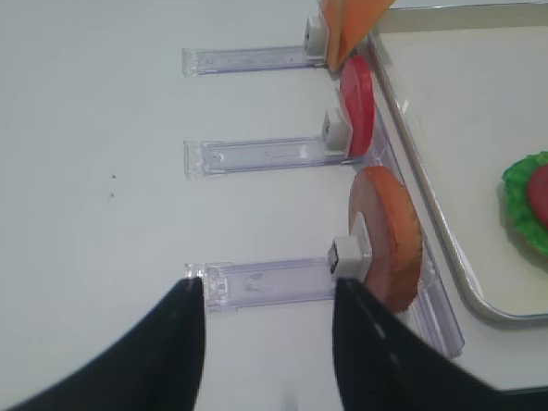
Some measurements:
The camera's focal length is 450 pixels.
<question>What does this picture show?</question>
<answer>A robot gripper hovers over a white table where toy-like food pieces with white blocks attached stand in a clear rack, beside a pale tray holding a green and red item.</answer>
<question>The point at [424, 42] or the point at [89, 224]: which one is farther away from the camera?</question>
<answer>The point at [424, 42] is the farther one.</answer>
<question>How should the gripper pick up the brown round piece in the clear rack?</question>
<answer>Grip its white block gently and lift.</answer>
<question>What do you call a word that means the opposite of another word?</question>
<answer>An antonym.</answer>
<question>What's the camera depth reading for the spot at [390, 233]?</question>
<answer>It's roughly 0.261m from the lens.</answer>
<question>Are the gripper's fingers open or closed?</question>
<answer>The gripper is open, with a gap between its two dark fingers.</answer>
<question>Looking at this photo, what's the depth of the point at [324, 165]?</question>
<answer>It's 0.407m away.</answer>
